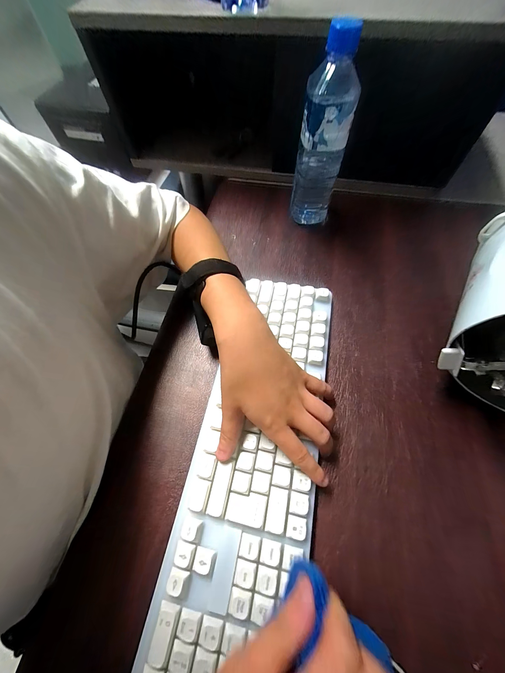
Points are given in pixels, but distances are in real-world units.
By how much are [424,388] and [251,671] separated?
0.968 ft

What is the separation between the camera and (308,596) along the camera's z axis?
0.14 m

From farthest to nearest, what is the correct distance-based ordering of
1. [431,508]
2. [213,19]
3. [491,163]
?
[491,163], [213,19], [431,508]

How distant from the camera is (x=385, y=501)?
9.86 inches

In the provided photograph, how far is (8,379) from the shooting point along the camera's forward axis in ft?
0.53

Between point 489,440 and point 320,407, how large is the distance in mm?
208

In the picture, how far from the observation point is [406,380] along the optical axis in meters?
0.31

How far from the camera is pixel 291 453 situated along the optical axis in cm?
22.7

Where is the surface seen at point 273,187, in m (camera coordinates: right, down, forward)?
(0.042, -0.298, 0.490)

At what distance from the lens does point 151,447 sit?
278mm

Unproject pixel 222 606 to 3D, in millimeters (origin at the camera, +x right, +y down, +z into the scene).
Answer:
(-25, 226, 204)

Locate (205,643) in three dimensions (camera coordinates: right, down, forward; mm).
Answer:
(-37, 242, 193)

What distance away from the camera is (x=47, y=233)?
0.20m

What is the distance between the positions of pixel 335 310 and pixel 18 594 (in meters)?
0.42

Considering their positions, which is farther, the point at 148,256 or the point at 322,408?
the point at 148,256

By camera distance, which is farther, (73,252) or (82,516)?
(82,516)

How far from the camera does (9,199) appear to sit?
0.17m

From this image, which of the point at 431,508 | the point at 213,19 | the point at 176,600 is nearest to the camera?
the point at 176,600

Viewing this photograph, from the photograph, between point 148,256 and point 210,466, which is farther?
point 148,256

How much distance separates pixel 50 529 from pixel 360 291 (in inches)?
17.49

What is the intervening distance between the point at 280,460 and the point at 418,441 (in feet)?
0.53

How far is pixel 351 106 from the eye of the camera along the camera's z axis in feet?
0.94

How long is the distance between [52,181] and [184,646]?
1.256ft
